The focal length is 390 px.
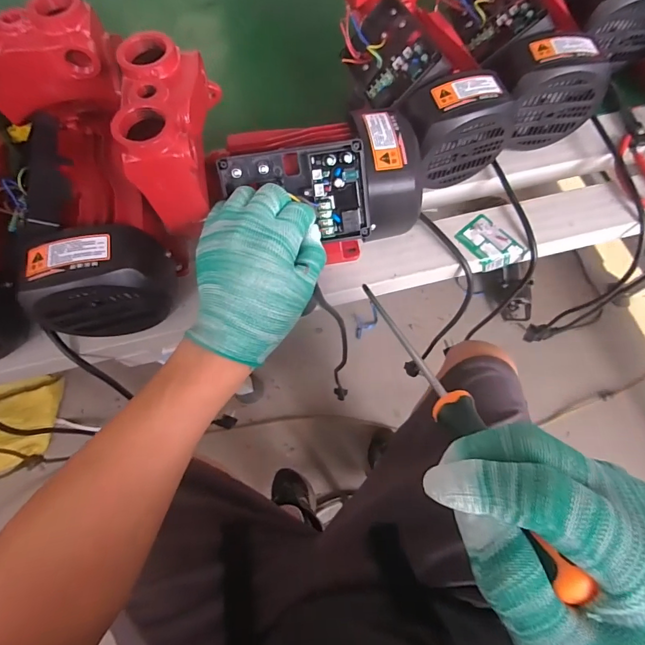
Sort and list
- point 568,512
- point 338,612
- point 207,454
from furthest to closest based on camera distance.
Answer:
point 207,454, point 338,612, point 568,512

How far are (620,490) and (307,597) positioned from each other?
387mm

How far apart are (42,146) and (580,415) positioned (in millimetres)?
1288

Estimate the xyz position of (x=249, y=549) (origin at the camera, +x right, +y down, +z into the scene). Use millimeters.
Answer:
(-88, 269, 502)

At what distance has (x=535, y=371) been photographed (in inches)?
45.90

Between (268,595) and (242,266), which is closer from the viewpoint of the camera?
(242,266)

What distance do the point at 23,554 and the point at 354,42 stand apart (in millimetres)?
535

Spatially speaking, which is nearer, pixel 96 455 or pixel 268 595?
pixel 96 455

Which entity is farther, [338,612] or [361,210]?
[338,612]

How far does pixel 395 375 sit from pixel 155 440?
92.4 centimetres

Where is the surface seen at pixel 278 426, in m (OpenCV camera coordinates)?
(-0.124, 0.282, 1.128)

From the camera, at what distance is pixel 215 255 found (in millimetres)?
290

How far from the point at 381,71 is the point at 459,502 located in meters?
0.407

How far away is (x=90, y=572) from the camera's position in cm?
26.5

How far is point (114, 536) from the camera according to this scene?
0.271 metres

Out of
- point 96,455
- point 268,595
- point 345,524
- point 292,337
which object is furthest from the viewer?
point 292,337

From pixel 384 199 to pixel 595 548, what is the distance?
28.2 cm

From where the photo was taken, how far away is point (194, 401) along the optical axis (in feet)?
0.952

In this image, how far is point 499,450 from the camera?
185 millimetres

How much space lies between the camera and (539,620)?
6.36 inches

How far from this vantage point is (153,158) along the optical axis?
0.252 meters

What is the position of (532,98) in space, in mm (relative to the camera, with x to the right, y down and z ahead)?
(228, -245, 393)

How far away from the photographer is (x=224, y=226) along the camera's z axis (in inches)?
11.51
